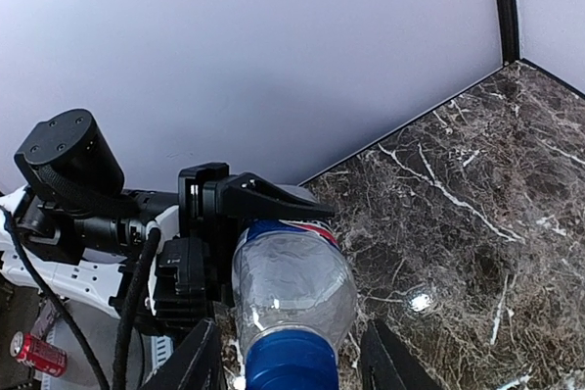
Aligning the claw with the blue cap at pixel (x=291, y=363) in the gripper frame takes 0.0 centimetres left and 0.4 centimetres down.
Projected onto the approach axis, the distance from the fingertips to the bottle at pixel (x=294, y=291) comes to 3.0 centimetres.
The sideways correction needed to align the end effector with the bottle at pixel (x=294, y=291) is 0.1 centimetres right.
